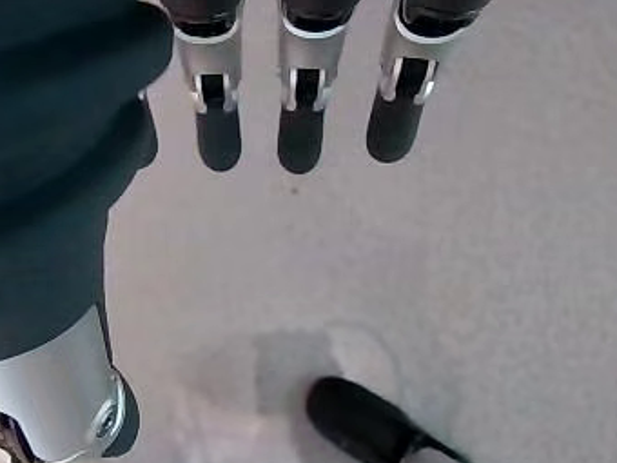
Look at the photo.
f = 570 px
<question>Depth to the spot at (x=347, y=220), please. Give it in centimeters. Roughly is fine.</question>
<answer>approx. 68 centimeters</answer>
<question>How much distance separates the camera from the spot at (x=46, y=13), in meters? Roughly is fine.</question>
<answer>approx. 0.06 meters</answer>
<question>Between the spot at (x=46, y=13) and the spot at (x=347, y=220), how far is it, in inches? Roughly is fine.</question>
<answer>approx. 25 inches</answer>
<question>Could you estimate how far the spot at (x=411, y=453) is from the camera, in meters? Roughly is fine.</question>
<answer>approx. 0.56 meters</answer>
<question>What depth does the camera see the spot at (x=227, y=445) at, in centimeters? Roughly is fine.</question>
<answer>approx. 61 centimeters</answer>
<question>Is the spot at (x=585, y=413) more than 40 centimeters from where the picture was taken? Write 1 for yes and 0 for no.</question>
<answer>1</answer>
